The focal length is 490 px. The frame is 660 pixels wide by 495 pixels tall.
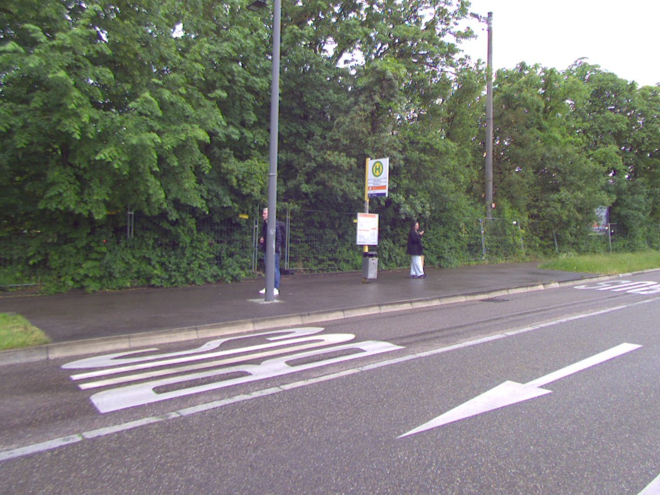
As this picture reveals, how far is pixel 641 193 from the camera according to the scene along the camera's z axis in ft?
107

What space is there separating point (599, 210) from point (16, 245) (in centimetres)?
2981

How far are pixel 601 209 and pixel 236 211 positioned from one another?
81.1 feet

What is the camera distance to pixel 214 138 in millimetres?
12639

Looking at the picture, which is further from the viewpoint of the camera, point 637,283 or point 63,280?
point 637,283

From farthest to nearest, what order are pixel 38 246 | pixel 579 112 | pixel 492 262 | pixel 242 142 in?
1. pixel 579 112
2. pixel 492 262
3. pixel 242 142
4. pixel 38 246

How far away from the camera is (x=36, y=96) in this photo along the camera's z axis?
8951 millimetres

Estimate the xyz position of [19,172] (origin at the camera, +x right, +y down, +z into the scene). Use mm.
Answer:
(-6952, -1625, 11145)

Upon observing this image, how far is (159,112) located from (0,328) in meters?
5.59

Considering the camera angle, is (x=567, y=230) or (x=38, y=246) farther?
(x=567, y=230)

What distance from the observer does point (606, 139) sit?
106ft

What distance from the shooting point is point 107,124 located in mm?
9611

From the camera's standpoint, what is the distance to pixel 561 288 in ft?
47.9

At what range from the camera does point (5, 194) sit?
1018 centimetres

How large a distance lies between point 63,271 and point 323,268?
25.1 ft

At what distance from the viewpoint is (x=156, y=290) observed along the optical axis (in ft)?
38.0

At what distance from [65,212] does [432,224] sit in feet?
42.2

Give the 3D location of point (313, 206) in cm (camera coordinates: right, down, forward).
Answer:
(-55, -134, 1666)

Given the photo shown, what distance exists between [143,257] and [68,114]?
4.03m

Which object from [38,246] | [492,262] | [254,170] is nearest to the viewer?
[38,246]

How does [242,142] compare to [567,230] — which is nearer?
[242,142]

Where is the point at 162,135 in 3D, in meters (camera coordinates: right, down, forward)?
(-3.48, -2.25, 10.26)

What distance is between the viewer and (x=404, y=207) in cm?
1731
